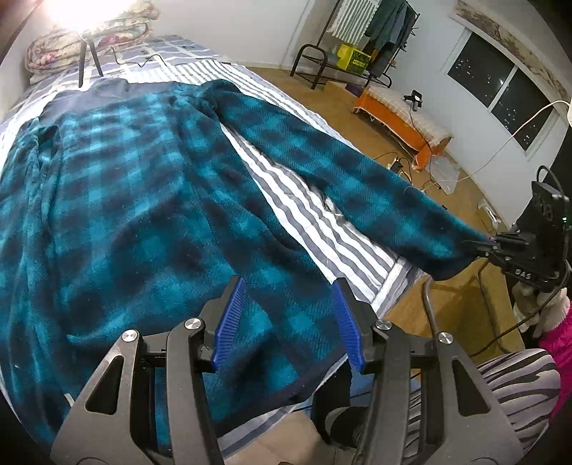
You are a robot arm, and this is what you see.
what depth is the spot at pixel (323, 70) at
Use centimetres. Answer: 177.6 cm
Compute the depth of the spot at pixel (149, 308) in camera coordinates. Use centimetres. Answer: 13.7 cm
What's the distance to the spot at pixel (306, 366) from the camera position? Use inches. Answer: 5.8 in
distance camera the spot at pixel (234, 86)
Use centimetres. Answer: 34.4 cm
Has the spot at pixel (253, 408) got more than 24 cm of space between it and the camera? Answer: No
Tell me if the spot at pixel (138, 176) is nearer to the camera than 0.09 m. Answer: No
